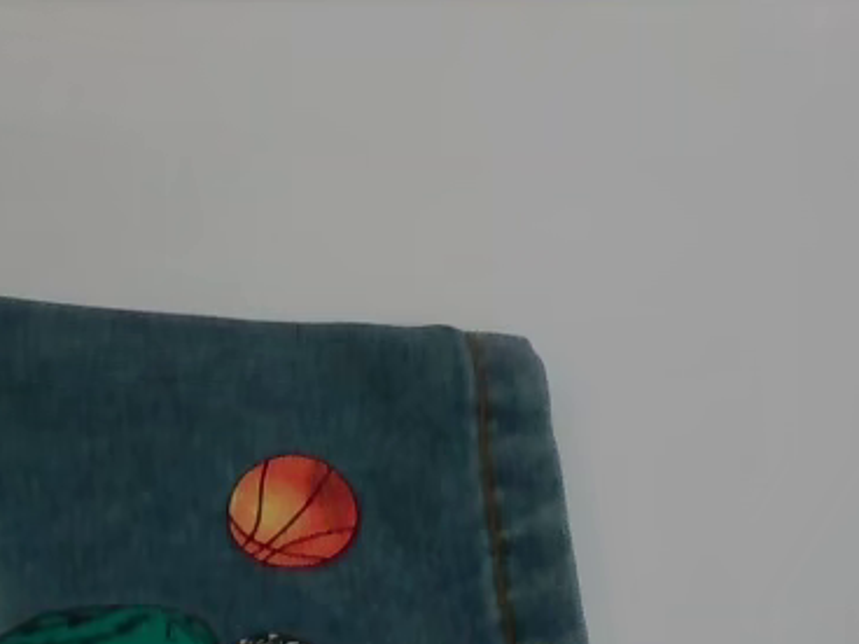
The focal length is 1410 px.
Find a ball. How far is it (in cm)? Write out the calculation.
Position in the image: (295, 512)
Opposite edges: (229, 512), (358, 512)
Apparent size = 358 - 229 = 129 px
Actual size ≈ 2.7 cm
Distance from the camera = focal length × actual size / apparent size = 1410 × 2.7 / 129 = 29.5 cm
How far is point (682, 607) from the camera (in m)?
0.286
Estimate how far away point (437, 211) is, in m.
0.354
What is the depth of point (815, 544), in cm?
29.6
